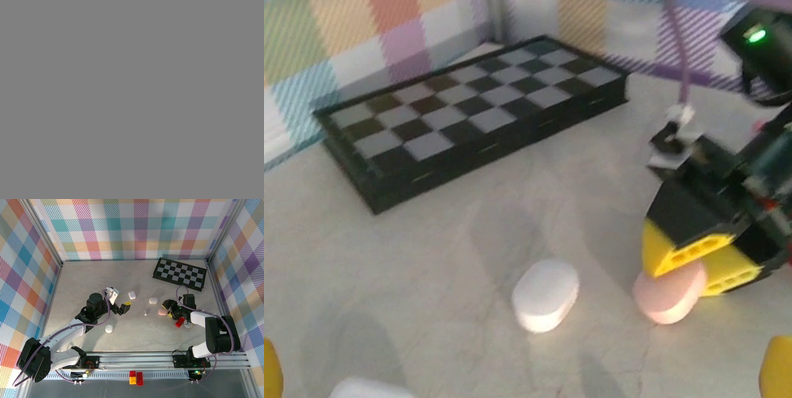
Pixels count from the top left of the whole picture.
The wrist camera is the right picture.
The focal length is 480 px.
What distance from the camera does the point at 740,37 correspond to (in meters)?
0.31

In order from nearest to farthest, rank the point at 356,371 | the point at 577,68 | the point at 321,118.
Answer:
the point at 356,371 < the point at 321,118 < the point at 577,68

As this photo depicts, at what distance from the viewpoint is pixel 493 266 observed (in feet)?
1.36

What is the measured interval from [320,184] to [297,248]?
100mm

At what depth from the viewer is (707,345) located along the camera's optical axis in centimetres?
34.4

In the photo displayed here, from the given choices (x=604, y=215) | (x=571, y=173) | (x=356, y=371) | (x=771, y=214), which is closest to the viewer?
(x=771, y=214)

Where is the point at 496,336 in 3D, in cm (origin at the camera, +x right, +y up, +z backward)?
(-2.4, -10.2, -35.9)

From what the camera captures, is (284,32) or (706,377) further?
(284,32)

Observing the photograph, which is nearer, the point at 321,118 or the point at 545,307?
the point at 545,307

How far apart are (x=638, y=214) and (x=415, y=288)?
21.5 centimetres

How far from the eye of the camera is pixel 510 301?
0.38m

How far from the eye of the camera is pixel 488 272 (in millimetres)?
408

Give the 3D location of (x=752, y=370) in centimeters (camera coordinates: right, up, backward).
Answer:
(15.2, -11.6, -32.8)

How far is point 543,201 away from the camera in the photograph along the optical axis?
1.565ft

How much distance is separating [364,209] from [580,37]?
0.50 metres

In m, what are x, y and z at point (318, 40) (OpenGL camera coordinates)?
(-0.263, 0.197, -0.581)

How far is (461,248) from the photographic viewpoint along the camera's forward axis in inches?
17.06

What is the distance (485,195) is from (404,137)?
0.363 feet

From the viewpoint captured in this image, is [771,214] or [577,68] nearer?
[771,214]

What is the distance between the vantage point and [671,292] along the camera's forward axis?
349 mm

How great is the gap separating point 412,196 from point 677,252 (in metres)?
0.28

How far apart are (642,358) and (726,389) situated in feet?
0.18

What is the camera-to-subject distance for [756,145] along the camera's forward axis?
33.4 centimetres
